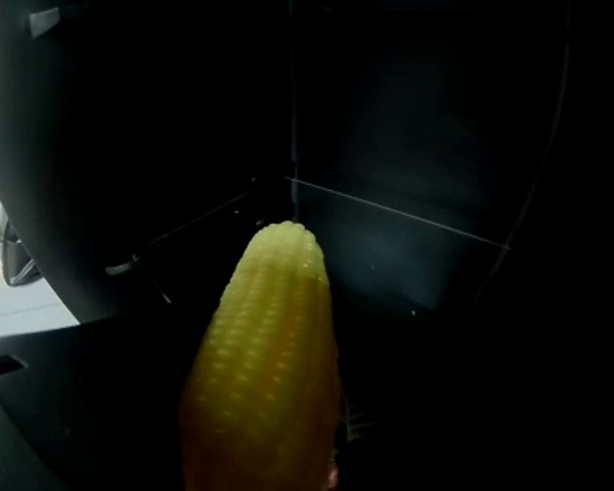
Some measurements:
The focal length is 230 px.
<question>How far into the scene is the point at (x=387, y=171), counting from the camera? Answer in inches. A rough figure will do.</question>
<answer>10in</answer>
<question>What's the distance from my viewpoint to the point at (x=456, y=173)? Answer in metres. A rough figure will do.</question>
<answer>0.21m</answer>
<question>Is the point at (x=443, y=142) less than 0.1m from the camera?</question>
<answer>No</answer>
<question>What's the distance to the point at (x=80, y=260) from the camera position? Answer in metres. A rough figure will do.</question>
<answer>0.15m</answer>
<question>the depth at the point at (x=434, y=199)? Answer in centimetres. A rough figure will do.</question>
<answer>24cm</answer>
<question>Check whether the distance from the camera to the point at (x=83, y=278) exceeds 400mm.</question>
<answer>No</answer>
